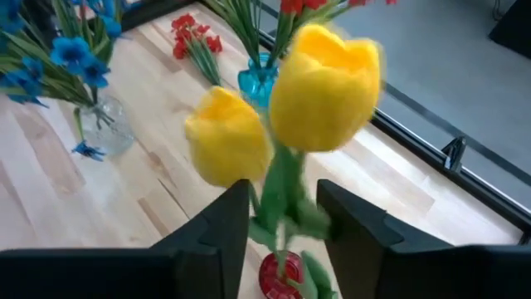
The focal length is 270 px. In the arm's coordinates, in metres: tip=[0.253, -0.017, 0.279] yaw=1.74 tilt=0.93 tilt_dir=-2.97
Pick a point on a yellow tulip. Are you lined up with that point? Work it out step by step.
Yellow tulip: at (325, 94)
Going straight down, the gripper lands at: (290, 192)
Gap right in the picture ~ 0.007 m
Gap up in the picture ~ 0.008 m
Picture right, in the arm's axes = (cos(yaw), sin(yaw)) = (cos(1.74), sin(1.74)) = (-0.168, 0.986)
Picture up, in the arm's axes = (-sin(yaw), cos(yaw)) = (-0.986, -0.168)
Move = gap right * picture right + gap up * picture up = 0.007 * (-0.168, 0.986) + 0.008 * (-0.986, -0.168) = (-0.009, 0.006) m
New position = tip + move = (0.253, -0.017) + (-0.009, 0.006) = (0.244, -0.011) m
Length of the move = sqrt((-0.009)**2 + 0.006**2) = 0.011 m
Lined up (within 0.02 m)? 0.011 < 0.02, so yes
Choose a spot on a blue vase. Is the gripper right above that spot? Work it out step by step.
Blue vase: at (257, 78)
Going straight down, the gripper lands at: (290, 192)
Gap right in the picture ~ -0.023 m
Gap up in the picture ~ 0.280 m
Picture right, in the arm's axes = (cos(yaw), sin(yaw)) = (cos(1.74), sin(1.74)) = (-0.168, 0.986)
Picture up, in the arm's axes = (-sin(yaw), cos(yaw)) = (-0.986, -0.168)
Move = gap right * picture right + gap up * picture up = -0.023 * (-0.168, 0.986) + 0.280 * (-0.986, -0.168) = (-0.272, -0.070) m
New position = tip + move = (0.253, -0.017) + (-0.272, -0.070) = (-0.019, -0.087) m
Length of the move = sqrt((-0.272)**2 + (-0.070)**2) = 0.281 m
Lined up (within 0.02 m)? 0.281 >= 0.02, so no
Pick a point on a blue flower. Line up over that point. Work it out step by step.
Blue flower: at (70, 50)
Going straight down, the gripper lands at: (290, 192)
Gap right in the picture ~ -0.201 m
Gap up in the picture ~ 0.178 m
Picture right, in the arm's axes = (cos(yaw), sin(yaw)) = (cos(1.74), sin(1.74)) = (-0.168, 0.986)
Picture up, in the arm's axes = (-sin(yaw), cos(yaw)) = (-0.986, -0.168)
Move = gap right * picture right + gap up * picture up = -0.201 * (-0.168, 0.986) + 0.178 * (-0.986, -0.168) = (-0.142, -0.228) m
New position = tip + move = (0.253, -0.017) + (-0.142, -0.228) = (0.111, -0.245) m
Length of the move = sqrt((-0.142)**2 + (-0.228)**2) = 0.269 m
Lined up before moving (within 0.02 m)? 0.269 >= 0.02, so no
